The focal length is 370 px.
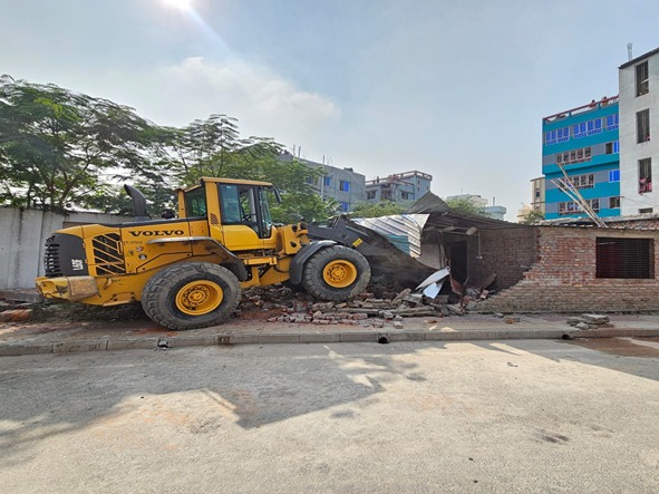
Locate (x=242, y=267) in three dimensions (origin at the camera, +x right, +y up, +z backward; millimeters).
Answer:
(-1679, -393, -7450)

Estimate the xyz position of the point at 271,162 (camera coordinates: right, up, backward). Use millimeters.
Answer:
(-2223, 3333, -14822)

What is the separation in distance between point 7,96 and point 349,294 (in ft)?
30.5

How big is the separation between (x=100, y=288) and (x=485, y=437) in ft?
21.1

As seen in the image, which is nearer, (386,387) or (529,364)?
(386,387)

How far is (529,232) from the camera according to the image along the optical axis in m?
8.64

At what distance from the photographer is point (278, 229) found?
8381mm

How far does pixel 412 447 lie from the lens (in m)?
2.75

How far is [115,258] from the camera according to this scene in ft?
22.2

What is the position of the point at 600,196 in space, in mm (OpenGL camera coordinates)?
(22185, 4109, -28689)

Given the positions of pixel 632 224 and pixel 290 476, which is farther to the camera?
pixel 632 224

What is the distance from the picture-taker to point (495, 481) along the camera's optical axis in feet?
7.54

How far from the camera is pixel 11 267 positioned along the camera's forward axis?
10.6m

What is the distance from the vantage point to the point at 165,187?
13.1 meters

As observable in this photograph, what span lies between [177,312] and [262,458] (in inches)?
181

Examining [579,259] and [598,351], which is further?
[579,259]

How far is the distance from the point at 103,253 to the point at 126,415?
4034 millimetres

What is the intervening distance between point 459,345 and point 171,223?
569 centimetres

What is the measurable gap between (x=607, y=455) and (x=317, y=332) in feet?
14.5

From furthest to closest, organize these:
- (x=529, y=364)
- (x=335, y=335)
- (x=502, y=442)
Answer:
(x=335, y=335)
(x=529, y=364)
(x=502, y=442)

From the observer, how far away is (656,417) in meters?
3.19

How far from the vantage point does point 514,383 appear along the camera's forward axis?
4193mm

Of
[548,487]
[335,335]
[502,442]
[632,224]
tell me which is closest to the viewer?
[548,487]
